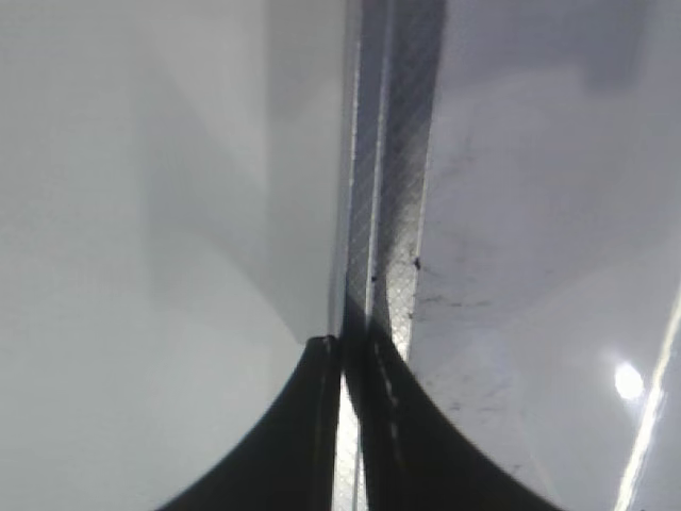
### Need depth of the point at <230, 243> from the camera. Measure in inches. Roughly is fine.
About 6 in.

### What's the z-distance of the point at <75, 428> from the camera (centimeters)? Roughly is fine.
About 17 cm.

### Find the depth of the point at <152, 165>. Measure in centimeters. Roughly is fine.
About 14 cm.

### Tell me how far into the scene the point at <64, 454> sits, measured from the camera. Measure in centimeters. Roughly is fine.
About 18 cm.

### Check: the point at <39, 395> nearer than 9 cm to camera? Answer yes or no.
No.

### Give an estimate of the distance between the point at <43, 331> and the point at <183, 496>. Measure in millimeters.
About 121 mm.

